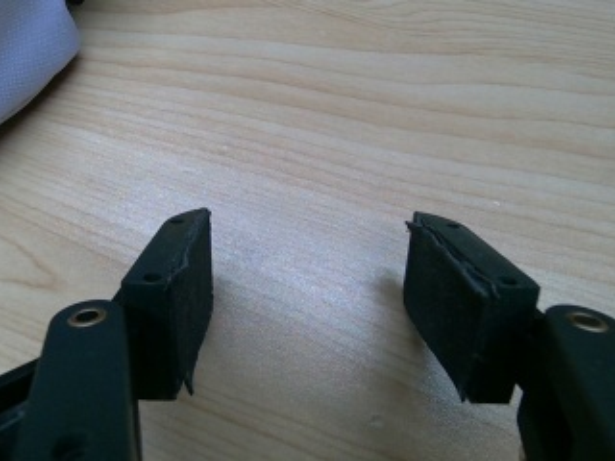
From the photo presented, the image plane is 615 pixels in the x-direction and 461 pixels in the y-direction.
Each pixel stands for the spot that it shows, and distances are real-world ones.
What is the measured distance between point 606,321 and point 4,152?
15.7 centimetres

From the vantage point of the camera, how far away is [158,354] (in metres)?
0.067

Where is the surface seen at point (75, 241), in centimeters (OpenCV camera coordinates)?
(-6.5, 0.3, 11.2)

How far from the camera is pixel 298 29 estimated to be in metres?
0.161

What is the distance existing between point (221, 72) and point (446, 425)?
0.128m

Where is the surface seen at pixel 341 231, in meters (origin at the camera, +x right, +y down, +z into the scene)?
(0.009, 0.000, 0.119)

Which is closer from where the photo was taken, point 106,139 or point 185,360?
point 185,360

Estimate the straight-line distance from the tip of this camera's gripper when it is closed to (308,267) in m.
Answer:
0.004

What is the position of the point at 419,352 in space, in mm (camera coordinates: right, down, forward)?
(27, 30, 104)

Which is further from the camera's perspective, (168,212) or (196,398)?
(168,212)

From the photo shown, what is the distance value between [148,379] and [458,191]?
0.100 metres

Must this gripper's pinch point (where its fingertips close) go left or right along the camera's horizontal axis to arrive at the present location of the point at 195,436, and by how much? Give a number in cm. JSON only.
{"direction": "left", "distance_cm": 2.5}

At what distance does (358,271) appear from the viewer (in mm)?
113

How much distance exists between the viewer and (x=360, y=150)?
13.3 centimetres

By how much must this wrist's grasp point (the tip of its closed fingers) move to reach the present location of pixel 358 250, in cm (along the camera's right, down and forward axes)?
(1.4, -0.1, 0.3)

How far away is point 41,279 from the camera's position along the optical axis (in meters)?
0.105

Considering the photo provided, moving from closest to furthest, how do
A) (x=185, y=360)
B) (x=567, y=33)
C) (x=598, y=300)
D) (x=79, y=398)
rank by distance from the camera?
(x=79, y=398) → (x=185, y=360) → (x=598, y=300) → (x=567, y=33)

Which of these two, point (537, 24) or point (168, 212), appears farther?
point (537, 24)

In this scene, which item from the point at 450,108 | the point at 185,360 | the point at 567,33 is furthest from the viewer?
the point at 567,33

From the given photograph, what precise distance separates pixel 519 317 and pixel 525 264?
5.7 cm

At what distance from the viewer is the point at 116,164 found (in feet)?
0.410

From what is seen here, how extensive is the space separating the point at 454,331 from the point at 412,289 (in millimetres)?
22

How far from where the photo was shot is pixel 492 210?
4.96 inches

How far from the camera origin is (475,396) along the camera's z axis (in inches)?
2.85

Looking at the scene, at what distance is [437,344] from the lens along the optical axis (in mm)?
82

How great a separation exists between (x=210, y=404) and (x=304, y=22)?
0.141 m

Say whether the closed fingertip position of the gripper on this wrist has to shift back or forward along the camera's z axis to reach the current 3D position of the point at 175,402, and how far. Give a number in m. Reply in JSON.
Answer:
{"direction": "back", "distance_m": 0.019}
